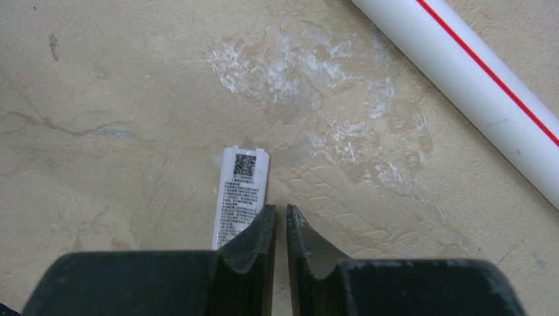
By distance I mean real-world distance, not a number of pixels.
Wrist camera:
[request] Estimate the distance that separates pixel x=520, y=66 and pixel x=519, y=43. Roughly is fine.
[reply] 12 millimetres.
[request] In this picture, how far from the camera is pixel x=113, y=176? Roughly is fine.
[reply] 152 millimetres.
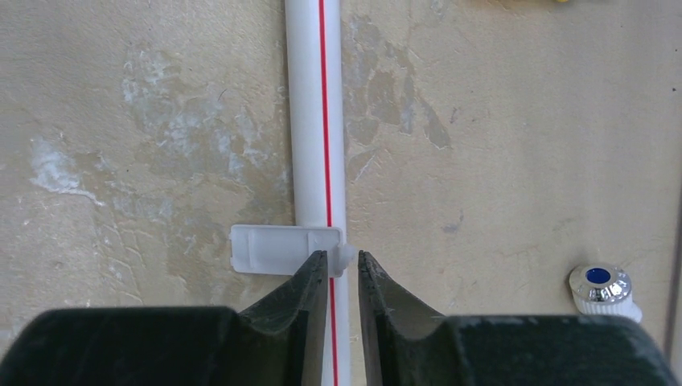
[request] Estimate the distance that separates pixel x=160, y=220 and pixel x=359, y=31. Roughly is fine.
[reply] 136 millimetres.
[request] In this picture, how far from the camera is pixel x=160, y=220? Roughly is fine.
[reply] 158 millimetres.
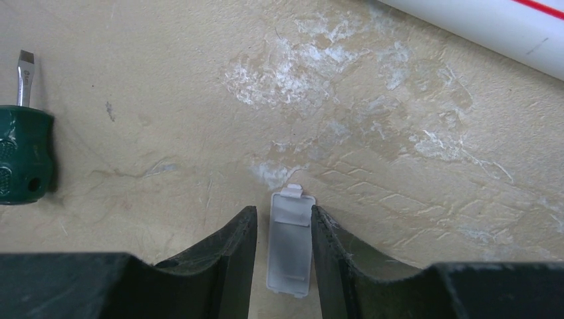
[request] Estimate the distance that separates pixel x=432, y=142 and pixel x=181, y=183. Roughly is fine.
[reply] 138 millimetres.
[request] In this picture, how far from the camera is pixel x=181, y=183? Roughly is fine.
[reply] 171 millimetres.
